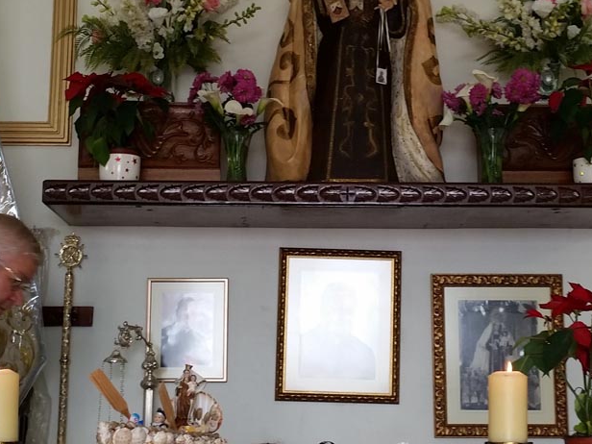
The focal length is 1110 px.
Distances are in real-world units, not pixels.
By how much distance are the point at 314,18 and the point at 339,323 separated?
3.67 ft

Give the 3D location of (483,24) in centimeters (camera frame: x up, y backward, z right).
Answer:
(73, -406, 69)

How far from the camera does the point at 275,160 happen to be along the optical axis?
3913mm

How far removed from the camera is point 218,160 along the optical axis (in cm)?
396

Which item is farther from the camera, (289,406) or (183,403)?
(289,406)

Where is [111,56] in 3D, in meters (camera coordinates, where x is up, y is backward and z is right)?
(0.60, -4.04, -0.67)

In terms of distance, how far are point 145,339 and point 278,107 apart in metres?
0.94

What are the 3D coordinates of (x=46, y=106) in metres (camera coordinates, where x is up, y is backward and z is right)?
(0.44, -4.22, -0.94)

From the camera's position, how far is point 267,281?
409 cm

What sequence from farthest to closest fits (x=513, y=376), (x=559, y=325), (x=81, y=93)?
(x=81, y=93), (x=559, y=325), (x=513, y=376)

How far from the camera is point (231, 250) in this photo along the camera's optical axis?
4.11 m

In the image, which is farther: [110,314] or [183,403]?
[110,314]

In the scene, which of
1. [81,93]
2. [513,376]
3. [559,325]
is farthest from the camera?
[81,93]

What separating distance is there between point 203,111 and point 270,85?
0.28 meters

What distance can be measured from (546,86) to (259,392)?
59.6 inches

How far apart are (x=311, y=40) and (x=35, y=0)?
112 centimetres

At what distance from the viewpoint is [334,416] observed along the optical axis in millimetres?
4007

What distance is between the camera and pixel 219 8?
417 centimetres

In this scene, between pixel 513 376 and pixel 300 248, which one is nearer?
pixel 513 376

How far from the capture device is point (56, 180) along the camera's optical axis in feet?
12.4

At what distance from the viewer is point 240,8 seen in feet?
14.0

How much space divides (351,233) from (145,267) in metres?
0.77

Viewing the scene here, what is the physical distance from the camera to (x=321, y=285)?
407 centimetres
